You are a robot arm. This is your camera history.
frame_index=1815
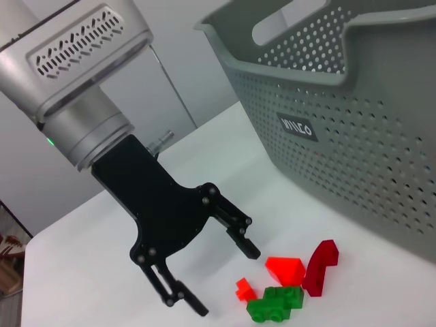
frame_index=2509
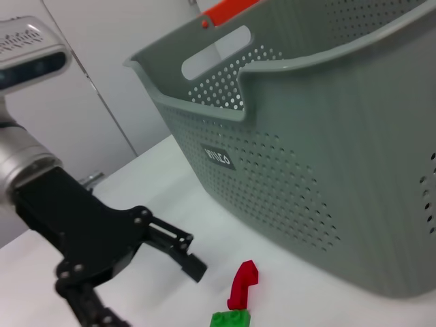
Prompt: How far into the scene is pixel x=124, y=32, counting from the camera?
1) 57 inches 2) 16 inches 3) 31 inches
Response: 3

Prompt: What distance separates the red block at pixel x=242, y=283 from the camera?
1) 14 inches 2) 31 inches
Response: 1

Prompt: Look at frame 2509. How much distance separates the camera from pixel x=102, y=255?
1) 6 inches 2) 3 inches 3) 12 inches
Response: 3

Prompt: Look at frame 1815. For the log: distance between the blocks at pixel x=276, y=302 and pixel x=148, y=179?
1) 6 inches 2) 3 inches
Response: 1

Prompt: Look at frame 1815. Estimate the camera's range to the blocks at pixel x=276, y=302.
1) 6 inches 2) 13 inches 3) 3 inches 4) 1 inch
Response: 2

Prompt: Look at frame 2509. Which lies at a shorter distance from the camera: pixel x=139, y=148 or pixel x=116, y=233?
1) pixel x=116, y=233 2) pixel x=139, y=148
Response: 1

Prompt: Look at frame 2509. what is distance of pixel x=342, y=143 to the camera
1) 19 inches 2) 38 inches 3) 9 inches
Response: 3

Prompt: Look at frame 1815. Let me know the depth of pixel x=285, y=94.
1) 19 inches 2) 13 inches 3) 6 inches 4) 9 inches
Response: 2

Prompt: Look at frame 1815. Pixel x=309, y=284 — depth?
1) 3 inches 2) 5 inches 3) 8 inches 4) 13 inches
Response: 4

